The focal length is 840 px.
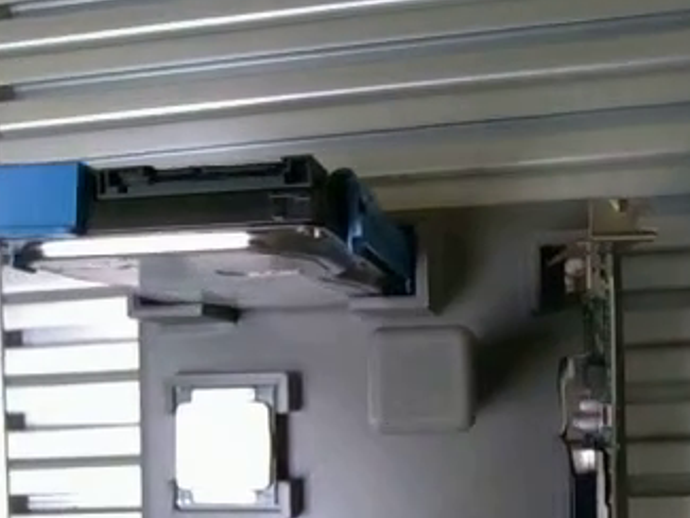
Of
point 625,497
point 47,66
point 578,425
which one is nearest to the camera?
point 578,425

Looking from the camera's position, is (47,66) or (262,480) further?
(47,66)

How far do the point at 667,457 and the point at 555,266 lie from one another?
0.103 metres

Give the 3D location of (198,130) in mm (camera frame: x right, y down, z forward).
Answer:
(-68, -59, 412)

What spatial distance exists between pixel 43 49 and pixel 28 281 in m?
0.114

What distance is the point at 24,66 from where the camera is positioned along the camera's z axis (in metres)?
0.437

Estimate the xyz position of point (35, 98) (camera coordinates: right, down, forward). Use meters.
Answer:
(-0.150, -0.077, 0.434)

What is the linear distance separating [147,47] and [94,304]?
0.413ft

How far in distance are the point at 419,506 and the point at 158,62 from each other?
0.243 meters

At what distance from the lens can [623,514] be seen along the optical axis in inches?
13.37

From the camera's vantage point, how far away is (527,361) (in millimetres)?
352

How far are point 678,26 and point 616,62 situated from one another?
0.030 metres

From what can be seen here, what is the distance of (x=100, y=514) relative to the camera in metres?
0.394

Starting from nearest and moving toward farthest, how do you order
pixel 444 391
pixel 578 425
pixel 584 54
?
pixel 444 391
pixel 578 425
pixel 584 54

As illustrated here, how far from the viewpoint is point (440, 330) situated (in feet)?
0.738

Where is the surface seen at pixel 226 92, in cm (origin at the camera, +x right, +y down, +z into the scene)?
(-5.5, -7.7, 41.2)

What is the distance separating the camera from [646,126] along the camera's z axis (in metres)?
0.364

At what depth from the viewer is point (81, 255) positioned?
24.6 cm

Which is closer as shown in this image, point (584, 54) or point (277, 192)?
point (277, 192)

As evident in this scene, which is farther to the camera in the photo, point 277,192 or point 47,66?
point 47,66

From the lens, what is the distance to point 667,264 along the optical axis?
35.3 centimetres

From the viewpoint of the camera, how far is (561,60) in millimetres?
378

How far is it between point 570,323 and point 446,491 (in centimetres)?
9.0
